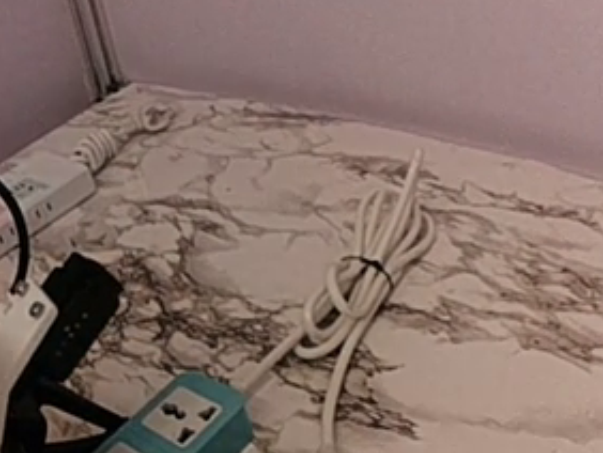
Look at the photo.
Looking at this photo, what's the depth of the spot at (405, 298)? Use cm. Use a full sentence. Measured from the camera, the spot at (405, 298) is 50.4 cm away.
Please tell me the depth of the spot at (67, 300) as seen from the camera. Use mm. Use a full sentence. The spot at (67, 300) appears at a camera distance of 308 mm.
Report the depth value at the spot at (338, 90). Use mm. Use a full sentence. The camera sees the spot at (338, 90) at a depth of 756 mm.
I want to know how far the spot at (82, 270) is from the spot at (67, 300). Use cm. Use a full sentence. Between the spot at (82, 270) and the spot at (67, 300), the distance is 1.6 cm.
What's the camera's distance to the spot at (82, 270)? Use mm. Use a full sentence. The spot at (82, 270) appears at a camera distance of 317 mm.
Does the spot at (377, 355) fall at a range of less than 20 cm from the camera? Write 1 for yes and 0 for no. 0
